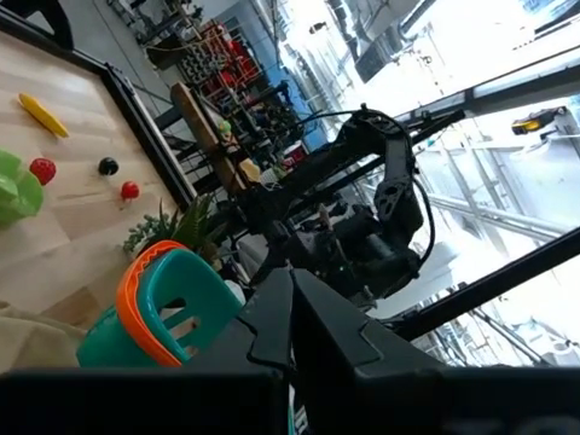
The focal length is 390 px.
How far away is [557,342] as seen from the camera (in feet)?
12.377

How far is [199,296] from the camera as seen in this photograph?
1.315 ft

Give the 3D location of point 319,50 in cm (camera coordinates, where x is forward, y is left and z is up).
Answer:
(464.7, -33.7, 197.0)

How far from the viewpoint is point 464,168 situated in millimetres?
4256

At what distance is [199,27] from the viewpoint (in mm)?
4469

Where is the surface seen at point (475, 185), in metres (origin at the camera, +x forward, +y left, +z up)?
(4.202, -1.914, 0.331)

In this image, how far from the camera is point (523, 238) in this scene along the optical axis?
3.768 meters

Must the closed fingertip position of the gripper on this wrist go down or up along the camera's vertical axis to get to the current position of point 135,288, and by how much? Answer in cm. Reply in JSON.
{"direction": "down", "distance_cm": 3.0}

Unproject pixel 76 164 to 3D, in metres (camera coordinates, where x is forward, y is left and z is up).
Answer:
(0.464, 0.264, 0.065)

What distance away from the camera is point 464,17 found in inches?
124.28

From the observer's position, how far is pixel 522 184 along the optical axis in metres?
3.627

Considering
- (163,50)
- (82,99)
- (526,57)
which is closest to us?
(82,99)

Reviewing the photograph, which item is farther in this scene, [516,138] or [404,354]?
[516,138]

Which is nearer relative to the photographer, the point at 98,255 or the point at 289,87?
the point at 98,255

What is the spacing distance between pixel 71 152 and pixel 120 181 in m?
0.097

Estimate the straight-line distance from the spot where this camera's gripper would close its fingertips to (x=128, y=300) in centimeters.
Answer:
18.5

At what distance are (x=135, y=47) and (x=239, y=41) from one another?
1.335m

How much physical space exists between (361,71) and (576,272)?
9.570 feet

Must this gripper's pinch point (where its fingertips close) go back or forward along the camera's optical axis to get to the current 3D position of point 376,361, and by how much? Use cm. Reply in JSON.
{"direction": "back", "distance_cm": 5.0}

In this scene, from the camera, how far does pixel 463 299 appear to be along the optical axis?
29.46 inches

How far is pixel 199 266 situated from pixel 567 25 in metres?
2.771

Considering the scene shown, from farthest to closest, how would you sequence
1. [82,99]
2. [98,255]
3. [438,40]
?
[438,40] > [82,99] > [98,255]

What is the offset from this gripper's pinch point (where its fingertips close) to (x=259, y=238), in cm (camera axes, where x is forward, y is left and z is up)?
(69.4, 6.7, -2.4)

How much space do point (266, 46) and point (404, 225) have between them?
176.23 inches

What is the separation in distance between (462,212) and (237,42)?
3.200 metres

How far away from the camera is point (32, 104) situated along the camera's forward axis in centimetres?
41.7

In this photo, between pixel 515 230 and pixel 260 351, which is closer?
pixel 260 351
